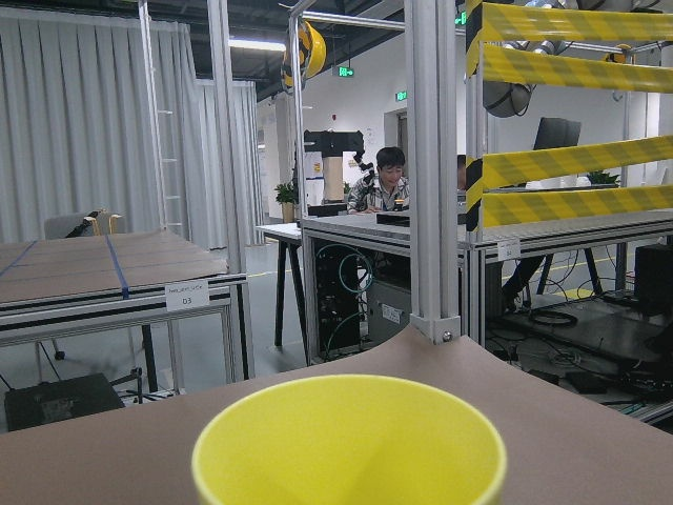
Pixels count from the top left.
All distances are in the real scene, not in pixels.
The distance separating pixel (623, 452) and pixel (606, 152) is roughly 146 centimeters.
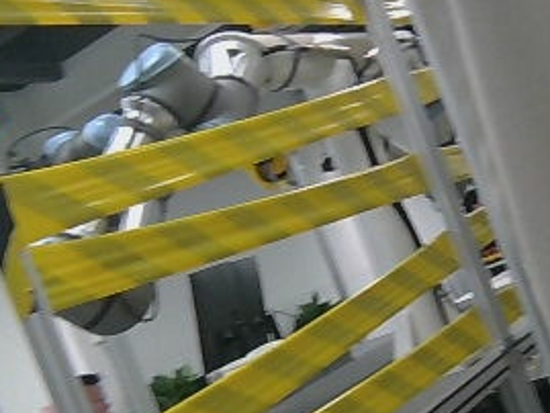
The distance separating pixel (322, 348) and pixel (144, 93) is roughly 57 centimeters.
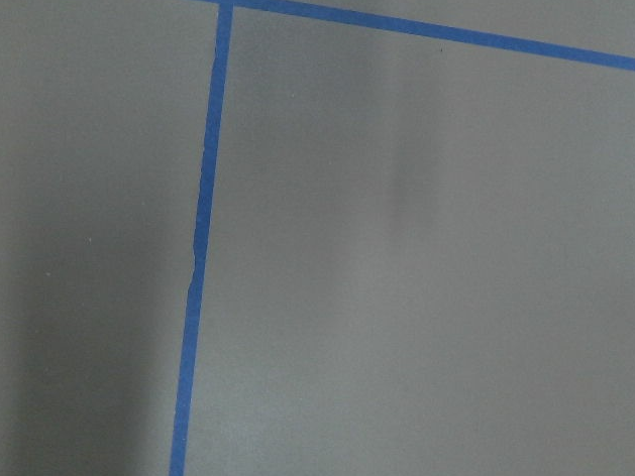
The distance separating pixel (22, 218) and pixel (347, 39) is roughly 26 centimeters.
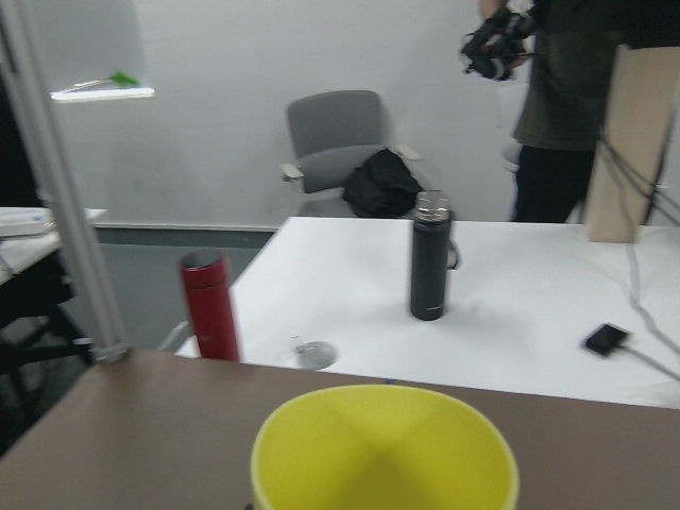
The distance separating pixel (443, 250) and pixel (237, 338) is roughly 35 centimeters.
